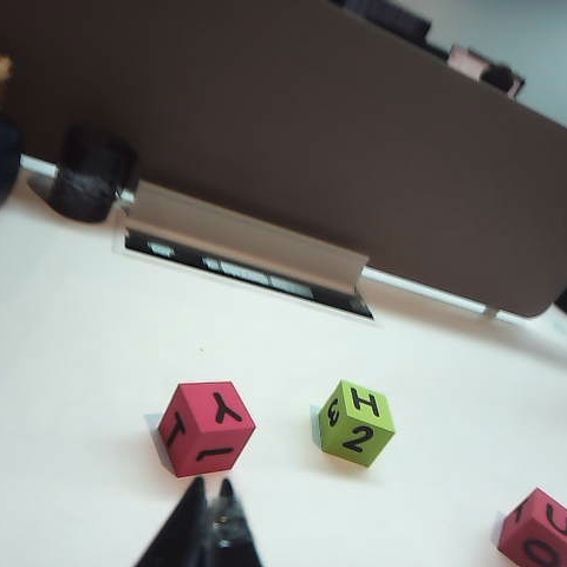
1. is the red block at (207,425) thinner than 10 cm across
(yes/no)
yes
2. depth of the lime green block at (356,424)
48.5 cm
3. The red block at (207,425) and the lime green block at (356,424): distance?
15.6 cm
